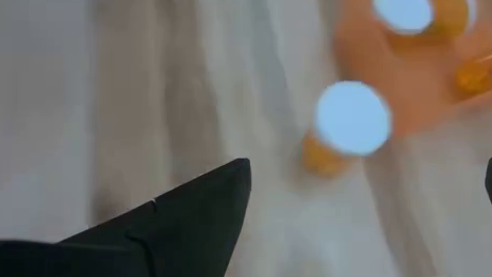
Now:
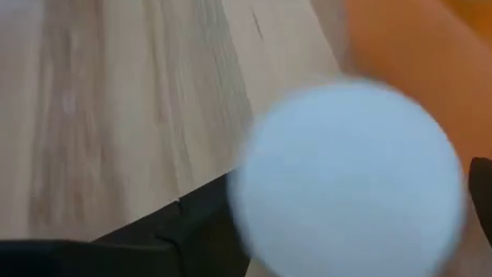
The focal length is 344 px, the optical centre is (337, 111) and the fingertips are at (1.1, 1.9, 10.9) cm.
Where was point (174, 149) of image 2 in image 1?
[242, 81]
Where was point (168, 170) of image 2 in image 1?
[239, 90]
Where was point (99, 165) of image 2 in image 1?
[201, 80]
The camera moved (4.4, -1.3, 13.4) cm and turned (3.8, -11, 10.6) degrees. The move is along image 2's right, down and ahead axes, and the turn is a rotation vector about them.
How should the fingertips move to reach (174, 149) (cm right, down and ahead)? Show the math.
Match in image 1: (242, 81)
Lens distortion: small
With the camera's turn undone = (242, 81) rotated by (-3.8, 11, -10.6) degrees = (308, 116)
Disparity in x = 308 − 174 = 134 px
Pixels from centre = 308 − 337 = -29 px
Depth = (focal length × move right − pixels from centre × move ahead) ÷ disparity = (344 × 4.4 − (-29) × 13.4) ÷ 134 = (1513.6 − (-388.6)) ÷ 134 = 1902.2 ÷ 134 = 14.2 cm
Right of the camera = (x − centre x) × depth ÷ focal length = (174 − 337) × 14.2 ÷ 344 = -6.7 cm
Down from the camera = (y − centre y) × depth ÷ focal length = (149 − 111) × 14.2 ÷ 344 = 1.6 cm
Offset = (right, down, depth) − fingertips = (-6.7, 1.6, 14.2) − (1.1, 1.9, 10.9) = (-7.8, -0.3, 3.3) cm
Would the fingertips close on that exact spot? no
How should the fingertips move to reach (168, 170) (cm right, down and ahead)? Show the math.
Match in image 1: (239, 90)
Lens distortion: small
With the camera's turn undone = (239, 90) rotated by (-3.8, 11, -10.6) degrees = (307, 125)
Disparity in x = 307 − 168 = 139 px
Pixels from centre = 307 − 337 = -30 px
Depth = (focal length × move right − pixels from centre × move ahead) ÷ disparity = (344 × 4.4 − (-30) × 13.4) ÷ 139 = (1513.6 − (-402)) ÷ 139 = 1915.6 ÷ 139 = 13.8 cm
Right of the camera = (x − centre x) × depth ÷ focal length = (168 − 337) × 13.8 ÷ 344 = -6.8 cm
Down from the camera = (y − centre y) × depth ÷ focal length = (170 − 111) × 13.8 ÷ 344 = 2.4 cm
Offset = (right, down, depth) − fingertips = (-6.8, 2.4, 13.8) − (1.1, 1.9, 10.9) = (-7.9, 0.5, 2.9) cm
Would the fingertips close on that exact spot? no
